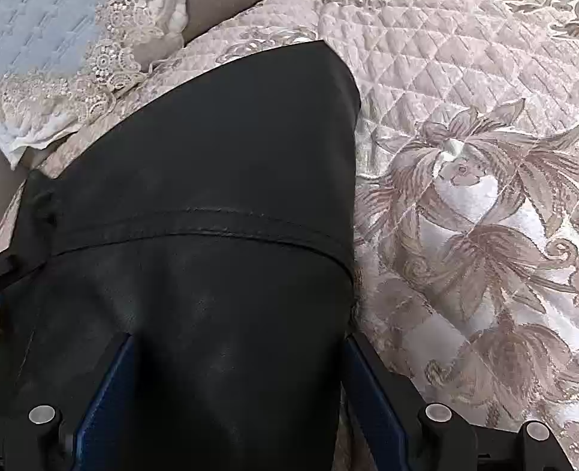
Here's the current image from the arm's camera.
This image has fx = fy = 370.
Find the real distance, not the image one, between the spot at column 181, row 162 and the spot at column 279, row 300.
7.6 centimetres.
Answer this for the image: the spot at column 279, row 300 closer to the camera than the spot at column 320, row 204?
Yes.
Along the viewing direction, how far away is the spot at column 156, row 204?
14.4 centimetres.
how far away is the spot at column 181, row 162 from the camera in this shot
15.5 centimetres.
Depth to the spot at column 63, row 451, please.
5.4 centimetres.
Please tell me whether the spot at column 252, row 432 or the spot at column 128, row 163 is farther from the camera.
The spot at column 128, row 163.
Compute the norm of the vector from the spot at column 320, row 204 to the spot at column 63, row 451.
12.4 centimetres.
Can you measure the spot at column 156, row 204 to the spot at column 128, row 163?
3.7 centimetres.
